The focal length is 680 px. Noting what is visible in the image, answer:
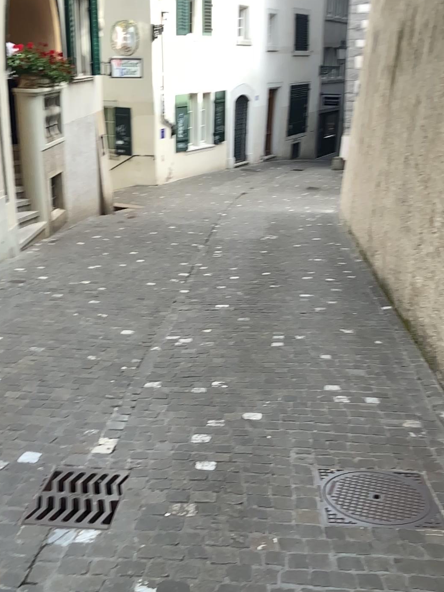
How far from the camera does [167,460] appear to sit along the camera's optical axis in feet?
11.0

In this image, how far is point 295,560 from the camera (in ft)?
8.44

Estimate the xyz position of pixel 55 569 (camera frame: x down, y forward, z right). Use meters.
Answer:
(1.00, 2.48, -0.61)

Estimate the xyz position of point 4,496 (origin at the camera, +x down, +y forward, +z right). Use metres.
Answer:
(0.88, 2.97, -0.96)

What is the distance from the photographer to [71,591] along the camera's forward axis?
2356 millimetres

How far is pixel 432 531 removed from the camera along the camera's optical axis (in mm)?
2797

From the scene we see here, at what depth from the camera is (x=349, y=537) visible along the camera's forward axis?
108 inches

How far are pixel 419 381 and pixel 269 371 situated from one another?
0.97 m

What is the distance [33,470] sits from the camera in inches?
127

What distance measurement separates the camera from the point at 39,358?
473 cm

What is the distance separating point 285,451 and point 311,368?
126 cm

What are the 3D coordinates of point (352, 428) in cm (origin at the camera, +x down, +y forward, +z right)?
(73, 374, 71)

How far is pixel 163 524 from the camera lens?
110 inches

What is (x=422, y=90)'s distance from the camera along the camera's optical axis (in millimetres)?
4922
